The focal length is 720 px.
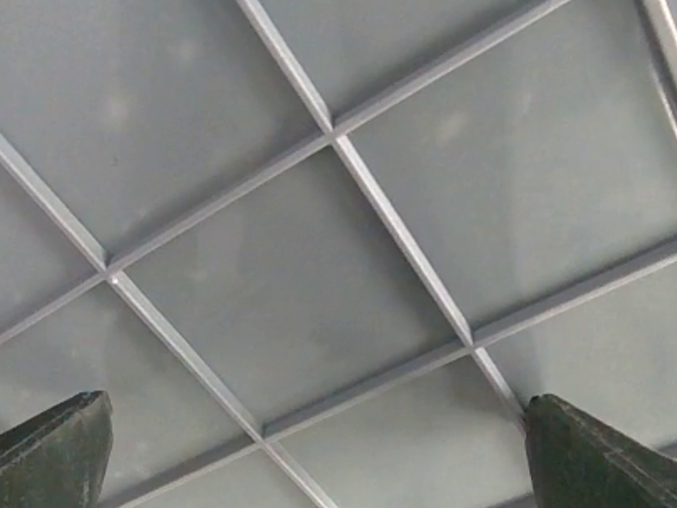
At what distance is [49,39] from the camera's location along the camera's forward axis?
0.429 feet

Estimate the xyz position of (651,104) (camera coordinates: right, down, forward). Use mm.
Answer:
(57, -27, 134)

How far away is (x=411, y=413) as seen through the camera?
0.161m

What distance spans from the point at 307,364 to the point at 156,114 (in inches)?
2.42

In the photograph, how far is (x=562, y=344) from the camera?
0.152 meters

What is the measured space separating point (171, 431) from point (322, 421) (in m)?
0.035

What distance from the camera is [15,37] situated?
0.131m

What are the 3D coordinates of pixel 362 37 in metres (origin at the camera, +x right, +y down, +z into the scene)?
(0.004, -0.038, 0.130)

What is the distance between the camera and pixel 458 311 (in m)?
0.151

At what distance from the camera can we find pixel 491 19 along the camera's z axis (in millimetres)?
129

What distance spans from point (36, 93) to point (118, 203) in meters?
0.025

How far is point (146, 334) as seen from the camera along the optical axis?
154mm

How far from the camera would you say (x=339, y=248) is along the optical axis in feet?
0.481

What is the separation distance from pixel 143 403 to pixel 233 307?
32 mm

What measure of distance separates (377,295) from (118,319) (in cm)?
5.5

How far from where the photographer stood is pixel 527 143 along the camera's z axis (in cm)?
13.7

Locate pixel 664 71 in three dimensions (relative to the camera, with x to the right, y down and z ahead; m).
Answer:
(0.058, -0.032, 0.131)

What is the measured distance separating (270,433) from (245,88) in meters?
0.078
